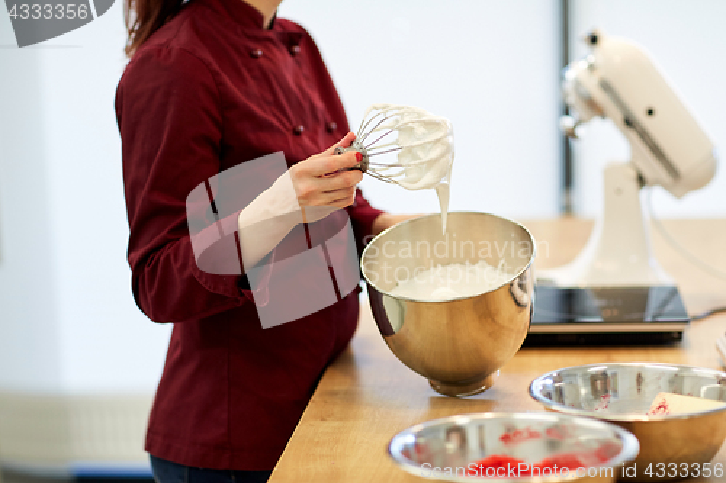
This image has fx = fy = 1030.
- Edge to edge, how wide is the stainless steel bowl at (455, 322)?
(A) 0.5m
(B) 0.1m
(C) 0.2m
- C
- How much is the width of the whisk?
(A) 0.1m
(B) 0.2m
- A
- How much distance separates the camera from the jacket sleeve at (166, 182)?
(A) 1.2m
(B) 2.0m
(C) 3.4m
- A
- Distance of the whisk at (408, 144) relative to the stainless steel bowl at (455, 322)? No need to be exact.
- 0.2m.
